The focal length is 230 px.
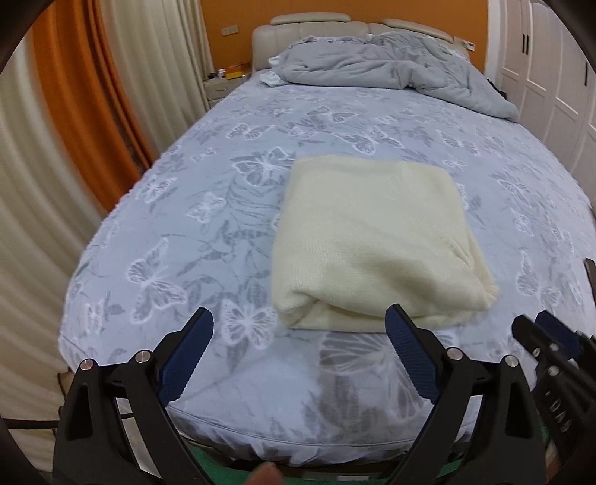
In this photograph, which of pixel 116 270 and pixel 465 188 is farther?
pixel 465 188

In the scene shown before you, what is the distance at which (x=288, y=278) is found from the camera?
0.632 ft

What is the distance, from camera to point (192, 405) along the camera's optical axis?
182mm

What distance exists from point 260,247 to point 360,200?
143 mm

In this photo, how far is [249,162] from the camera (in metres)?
0.45

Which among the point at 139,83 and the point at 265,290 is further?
the point at 139,83

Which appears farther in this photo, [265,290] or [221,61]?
[221,61]

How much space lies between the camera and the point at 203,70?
1567mm

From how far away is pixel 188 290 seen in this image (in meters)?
0.27

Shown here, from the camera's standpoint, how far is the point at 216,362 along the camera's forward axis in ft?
0.70

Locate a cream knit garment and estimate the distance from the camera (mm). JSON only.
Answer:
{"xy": [373, 239], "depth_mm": 199}

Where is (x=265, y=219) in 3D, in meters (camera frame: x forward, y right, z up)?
(0.337, -0.048, 0.035)

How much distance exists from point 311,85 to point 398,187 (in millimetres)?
900

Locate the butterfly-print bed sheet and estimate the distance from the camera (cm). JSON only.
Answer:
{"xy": [209, 231], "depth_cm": 33.1}

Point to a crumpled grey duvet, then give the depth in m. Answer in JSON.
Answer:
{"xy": [391, 63], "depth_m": 0.834}

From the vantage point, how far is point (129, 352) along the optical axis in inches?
8.42

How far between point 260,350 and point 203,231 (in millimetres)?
202

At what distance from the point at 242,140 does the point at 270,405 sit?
54.8 cm

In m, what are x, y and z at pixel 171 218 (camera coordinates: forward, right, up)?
(0.360, -0.221, 0.044)

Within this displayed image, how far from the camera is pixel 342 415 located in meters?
0.17
